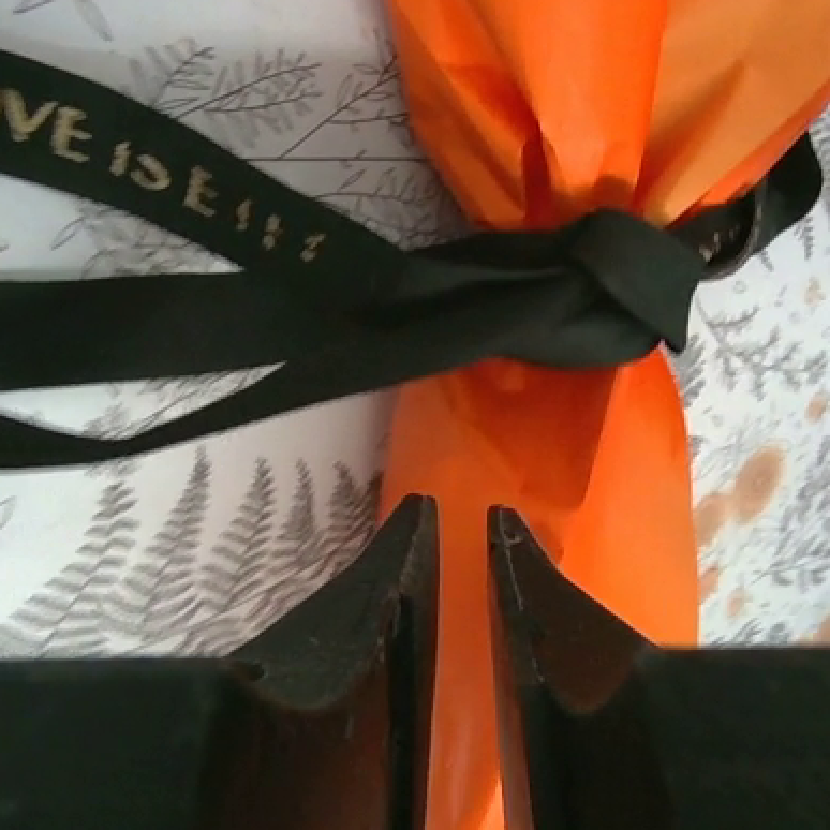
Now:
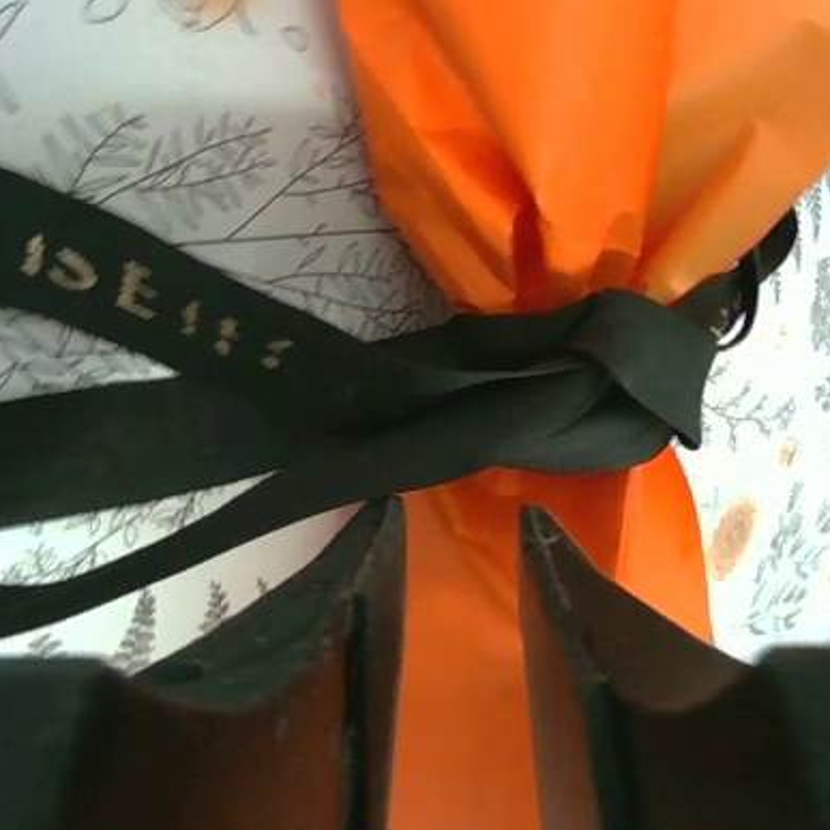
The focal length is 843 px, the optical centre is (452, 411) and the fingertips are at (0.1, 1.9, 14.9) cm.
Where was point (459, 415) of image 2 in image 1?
[467, 312]
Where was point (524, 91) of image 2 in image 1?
[528, 30]
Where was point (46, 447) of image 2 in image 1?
[123, 321]
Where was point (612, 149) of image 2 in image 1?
[608, 83]
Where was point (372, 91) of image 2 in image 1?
[404, 31]
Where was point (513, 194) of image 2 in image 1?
[523, 122]
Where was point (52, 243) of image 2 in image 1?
[135, 149]
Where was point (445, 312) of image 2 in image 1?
[466, 231]
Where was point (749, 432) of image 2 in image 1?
[776, 381]
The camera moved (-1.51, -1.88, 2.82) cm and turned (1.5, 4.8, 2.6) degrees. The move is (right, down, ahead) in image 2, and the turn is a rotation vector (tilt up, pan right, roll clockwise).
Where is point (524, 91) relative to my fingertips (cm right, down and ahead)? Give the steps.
Same point in image 1: (528, 30)
Lens distortion: small
Corrected for the turn = (528, 30) rotated by (-1.5, -4.8, -2.6) degrees = (440, 56)
Disparity in x = 440 - 524 = -84 px
Pixels from centre = 440 - 452 = -12 px
Depth = (focal length * move right - pixels from centre * move ahead) / disparity = (843 * (-1.51) - (-12) * 2.82) / (-84) = (-1272.93 - (-33.84)) / (-84) = -1239.09 / (-84) = 14.8 cm
Right of the camera = (x - centre x) * depth / focal length = (524 - 452) * 14.8 / 843 = 1.3 cm
Down from the camera = (y - centre y) * depth / focal length = (91 - 411) * 14.8 / 843 = -5.6 cm
Offset = (right, down, depth) - fingertips = (1.3, -5.6, 14.8) - (0.1, 1.9, 14.9) = (1.2, -7.5, -0.1) cm
Would closing now pinch that exact spot? no
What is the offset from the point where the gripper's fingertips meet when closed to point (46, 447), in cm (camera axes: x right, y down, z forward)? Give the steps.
Same point in image 1: (123, 321)
Lens distortion: small
Corrected for the turn = (123, 321) rotated by (-1.5, -4.8, -2.6) degrees = (36, 357)
Disparity in y = 357 - 447 = -90 px
Pixels from centre = 357 - 411 = -54 px
Depth = (focal length * move down - pixels from centre * move ahead) / disparity = (843 * (-1.88) - (-54) * 2.82) / (-90) = (-1584.84 - (-152.28)) / (-90) = -1432.56 / (-90) = 15.9 cm
Right of the camera = (x - centre x) * depth / focal length = (46 - 452) * 15.9 / 843 = -7.7 cm
Down from the camera = (y - centre y) * depth / focal length = (447 - 411) * 15.9 / 843 = 0.7 cm
Offset = (right, down, depth) - fingertips = (-7.7, 0.7, 15.9) - (0.1, 1.9, 14.9) = (-7.8, -1.2, 1.0) cm
Would closing now pinch that exact spot? no
